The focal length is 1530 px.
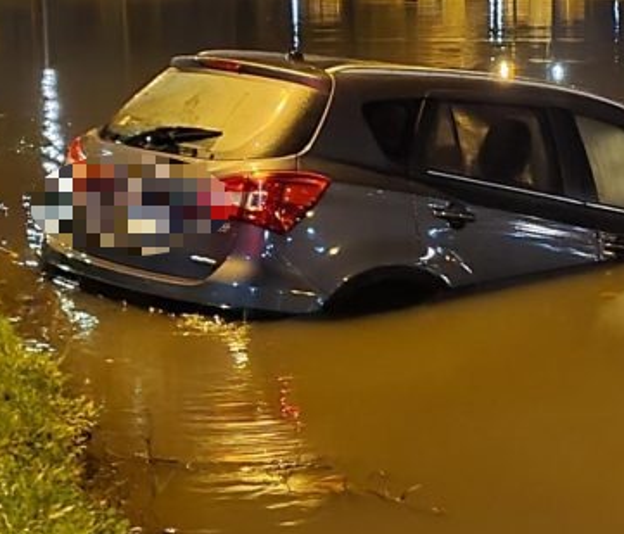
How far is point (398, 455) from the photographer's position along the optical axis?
6116 mm

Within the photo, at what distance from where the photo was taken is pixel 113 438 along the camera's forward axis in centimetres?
625

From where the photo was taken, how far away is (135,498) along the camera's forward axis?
221 inches

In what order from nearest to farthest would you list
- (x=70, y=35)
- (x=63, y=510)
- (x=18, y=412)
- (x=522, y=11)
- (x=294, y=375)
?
(x=63, y=510), (x=18, y=412), (x=294, y=375), (x=70, y=35), (x=522, y=11)

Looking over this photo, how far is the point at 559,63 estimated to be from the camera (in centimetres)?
1986

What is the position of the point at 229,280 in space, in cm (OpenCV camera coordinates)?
(-38, 6, 713)

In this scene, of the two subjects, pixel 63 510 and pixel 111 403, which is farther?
pixel 111 403

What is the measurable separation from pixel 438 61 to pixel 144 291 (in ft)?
43.5

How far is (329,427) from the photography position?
6424 mm

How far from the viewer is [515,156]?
322 inches

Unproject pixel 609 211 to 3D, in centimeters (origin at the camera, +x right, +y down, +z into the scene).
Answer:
(169, -31, 871)

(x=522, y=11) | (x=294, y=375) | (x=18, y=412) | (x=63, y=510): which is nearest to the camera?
(x=63, y=510)

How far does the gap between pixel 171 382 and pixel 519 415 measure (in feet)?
5.04

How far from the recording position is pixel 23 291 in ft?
27.8

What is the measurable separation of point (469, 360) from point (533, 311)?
2.74 feet

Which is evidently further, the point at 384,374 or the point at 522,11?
the point at 522,11

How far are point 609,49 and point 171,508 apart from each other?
55.9 feet

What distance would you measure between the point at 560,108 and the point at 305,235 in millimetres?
1996

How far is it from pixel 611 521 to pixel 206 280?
2449mm

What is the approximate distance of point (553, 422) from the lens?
6553mm

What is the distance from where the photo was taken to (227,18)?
2603cm

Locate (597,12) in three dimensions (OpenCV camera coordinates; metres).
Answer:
(5.09, -4.53, 27.17)

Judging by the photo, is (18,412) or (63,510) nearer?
(63,510)
